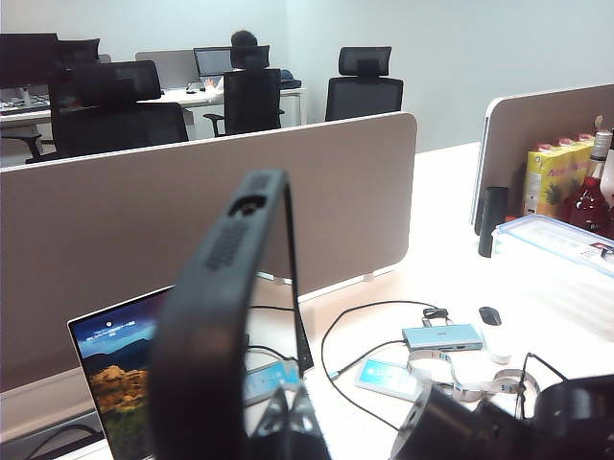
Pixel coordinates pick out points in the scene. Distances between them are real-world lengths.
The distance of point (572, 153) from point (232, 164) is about 0.771 m.
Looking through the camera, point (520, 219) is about 0.927 m away.
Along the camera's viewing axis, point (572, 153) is 0.986 m out.
